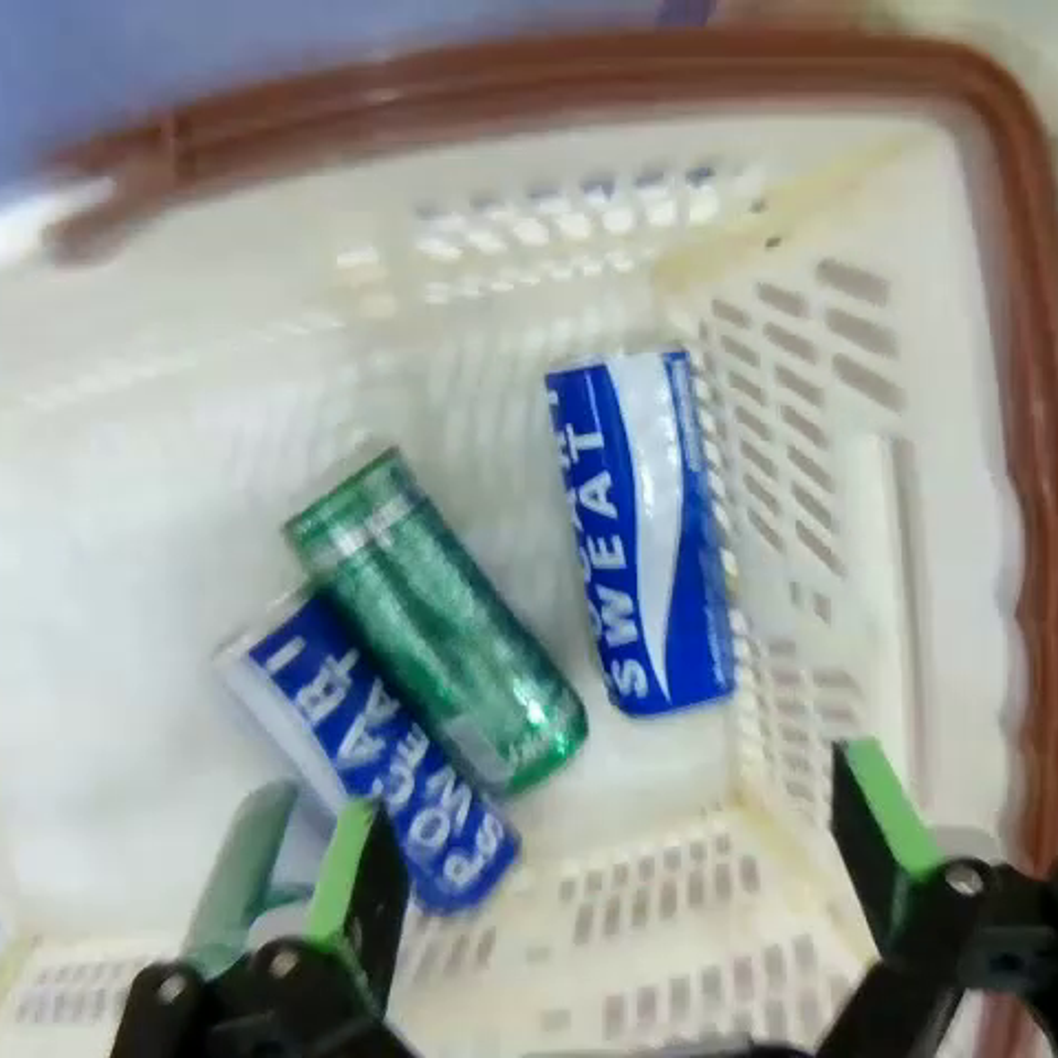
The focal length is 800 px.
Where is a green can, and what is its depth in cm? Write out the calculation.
Location: (446, 629)
Edge pixels: (334, 488), (548, 777)
Span in pixels = sqrt((548 - 334)**2 + (777 - 488)**2) = 360 px
True span ~ 12.8 cm
Distance from the camera = focal length * true span / span in pixels = 800 * 12.8 / 360 = 28.4 cm
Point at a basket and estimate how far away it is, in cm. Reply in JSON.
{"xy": [1041, 422], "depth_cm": 12.2}
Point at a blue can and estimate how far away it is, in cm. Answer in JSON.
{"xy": [640, 532], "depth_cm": 26.8}
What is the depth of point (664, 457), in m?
0.264
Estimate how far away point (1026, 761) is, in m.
0.140
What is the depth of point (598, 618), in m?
0.289
